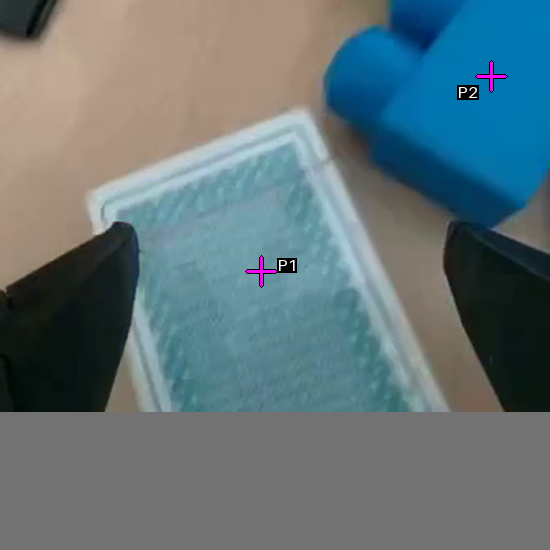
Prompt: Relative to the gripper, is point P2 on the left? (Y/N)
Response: N

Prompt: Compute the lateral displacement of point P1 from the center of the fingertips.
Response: 0.5 cm left

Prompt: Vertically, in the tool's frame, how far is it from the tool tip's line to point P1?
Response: 2.7 cm down

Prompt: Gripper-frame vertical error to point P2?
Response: 2.8 cm up

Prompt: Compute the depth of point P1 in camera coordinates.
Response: 14.9 cm

